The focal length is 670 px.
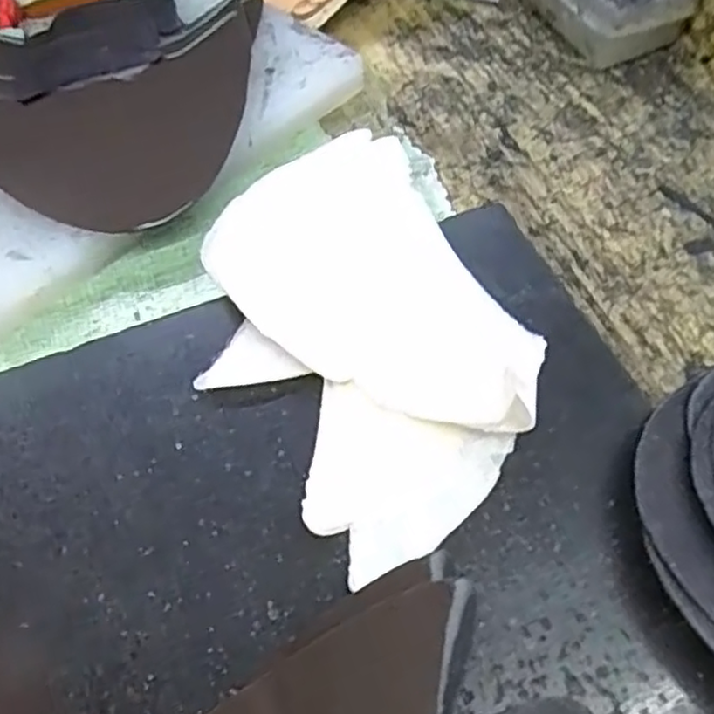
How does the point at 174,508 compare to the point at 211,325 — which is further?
the point at 211,325

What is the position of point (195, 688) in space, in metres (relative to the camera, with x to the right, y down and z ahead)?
(-0.060, 0.123, 0.250)

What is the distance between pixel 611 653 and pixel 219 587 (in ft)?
0.491

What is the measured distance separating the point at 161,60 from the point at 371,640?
360mm

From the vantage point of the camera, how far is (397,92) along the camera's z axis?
0.451m

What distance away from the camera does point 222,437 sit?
0.990ft

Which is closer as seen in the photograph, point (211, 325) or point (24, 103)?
point (211, 325)

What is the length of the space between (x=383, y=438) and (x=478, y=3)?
0.363m

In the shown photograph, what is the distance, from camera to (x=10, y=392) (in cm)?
32.1

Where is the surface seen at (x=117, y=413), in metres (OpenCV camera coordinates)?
(-0.110, 0.026, 0.308)

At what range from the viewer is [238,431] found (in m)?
0.302

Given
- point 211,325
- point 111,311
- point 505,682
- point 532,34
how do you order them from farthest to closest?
point 532,34 → point 111,311 → point 211,325 → point 505,682

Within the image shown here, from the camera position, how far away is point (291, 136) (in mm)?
430

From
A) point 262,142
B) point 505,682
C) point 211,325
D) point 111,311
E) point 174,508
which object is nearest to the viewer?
point 505,682

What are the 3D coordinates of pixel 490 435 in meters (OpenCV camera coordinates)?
(0.057, 0.033, 0.286)

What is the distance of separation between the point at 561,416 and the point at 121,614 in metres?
0.199

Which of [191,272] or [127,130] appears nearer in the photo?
[191,272]

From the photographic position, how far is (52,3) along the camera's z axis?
515 millimetres

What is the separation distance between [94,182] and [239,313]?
0.217 meters

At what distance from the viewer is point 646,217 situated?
0.387 metres

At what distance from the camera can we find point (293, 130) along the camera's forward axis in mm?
431

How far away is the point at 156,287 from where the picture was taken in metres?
0.384

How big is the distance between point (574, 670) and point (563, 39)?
403 millimetres
